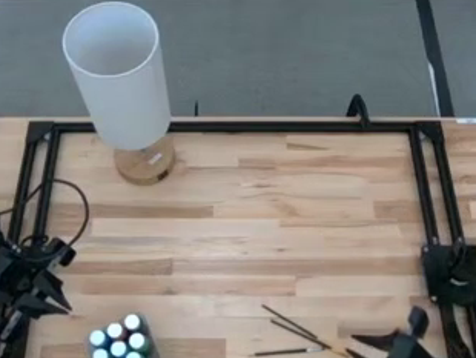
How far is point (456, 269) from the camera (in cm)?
89.9
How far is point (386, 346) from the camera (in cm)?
75.9
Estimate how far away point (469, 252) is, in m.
0.89
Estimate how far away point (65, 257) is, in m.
0.84
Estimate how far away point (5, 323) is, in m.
0.77
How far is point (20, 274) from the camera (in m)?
0.78
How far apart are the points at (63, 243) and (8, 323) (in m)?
0.15
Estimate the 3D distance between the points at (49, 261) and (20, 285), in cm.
5.7
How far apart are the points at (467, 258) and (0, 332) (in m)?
0.80
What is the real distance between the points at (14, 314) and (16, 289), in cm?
3.8
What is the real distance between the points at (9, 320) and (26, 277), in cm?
7.0
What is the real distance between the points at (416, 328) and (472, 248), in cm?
24.3
